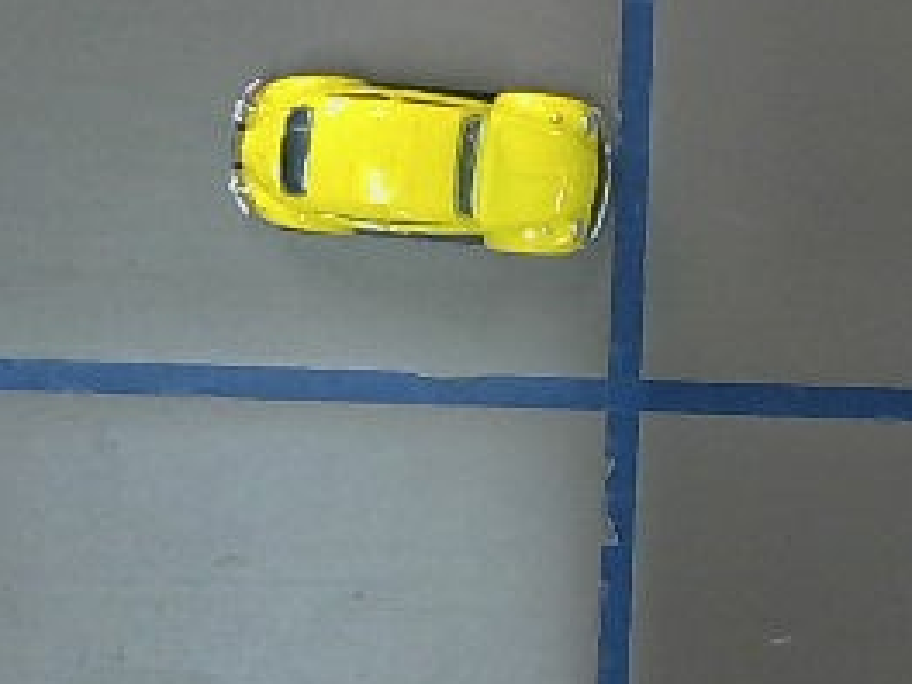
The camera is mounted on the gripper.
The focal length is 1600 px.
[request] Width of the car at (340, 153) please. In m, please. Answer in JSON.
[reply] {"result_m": 0.045}
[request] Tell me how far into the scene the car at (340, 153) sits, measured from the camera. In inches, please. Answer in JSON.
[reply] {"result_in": 18.2}
